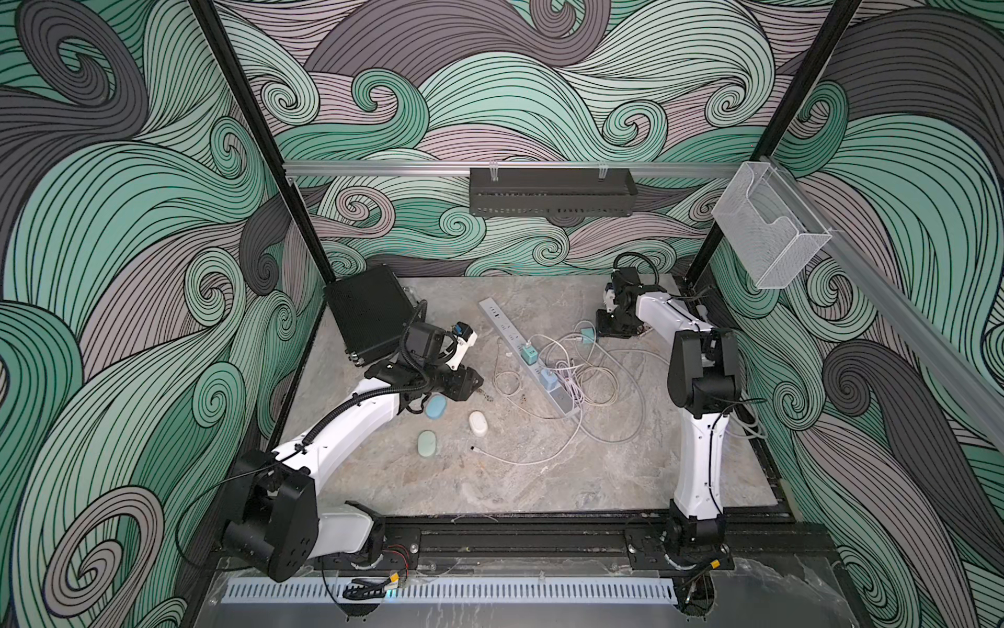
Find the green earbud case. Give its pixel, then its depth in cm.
(428, 440), 87.5 cm
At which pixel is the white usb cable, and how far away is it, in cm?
(543, 416), 93.3 cm
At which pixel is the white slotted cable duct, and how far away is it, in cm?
(314, 594), 70.7 cm
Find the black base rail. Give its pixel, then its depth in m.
(637, 540), 0.752 m
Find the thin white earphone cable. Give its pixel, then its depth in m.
(493, 373), 1.007 m
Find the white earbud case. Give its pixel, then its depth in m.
(478, 422), 0.902 m
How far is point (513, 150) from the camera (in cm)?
94.7
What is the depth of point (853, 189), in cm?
71.8
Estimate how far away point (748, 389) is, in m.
1.015
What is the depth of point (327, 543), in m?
0.536
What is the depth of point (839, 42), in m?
0.748
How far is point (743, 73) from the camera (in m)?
0.812
